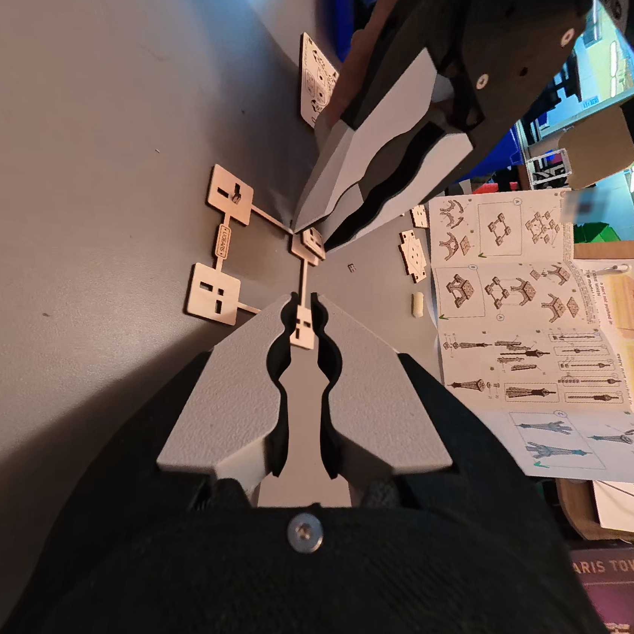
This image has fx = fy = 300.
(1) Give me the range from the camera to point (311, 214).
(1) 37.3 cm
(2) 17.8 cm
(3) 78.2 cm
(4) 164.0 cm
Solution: 2
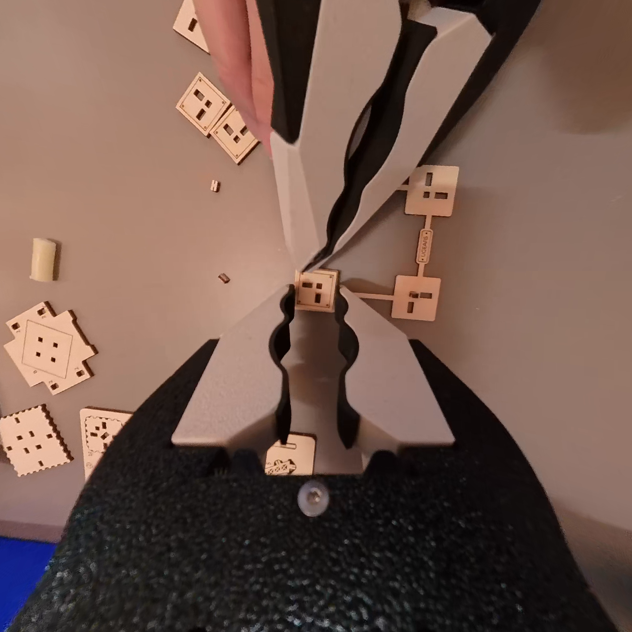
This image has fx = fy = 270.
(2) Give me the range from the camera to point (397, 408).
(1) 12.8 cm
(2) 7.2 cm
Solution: 2
